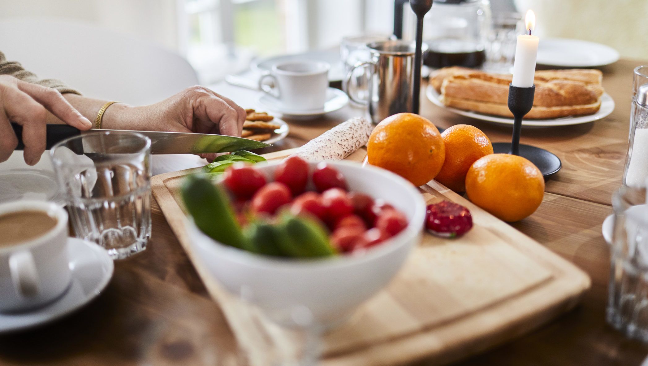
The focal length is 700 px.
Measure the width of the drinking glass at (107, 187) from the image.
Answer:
8.3 cm
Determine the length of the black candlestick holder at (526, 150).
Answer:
11.8 cm
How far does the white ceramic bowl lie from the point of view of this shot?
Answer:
49.5 cm
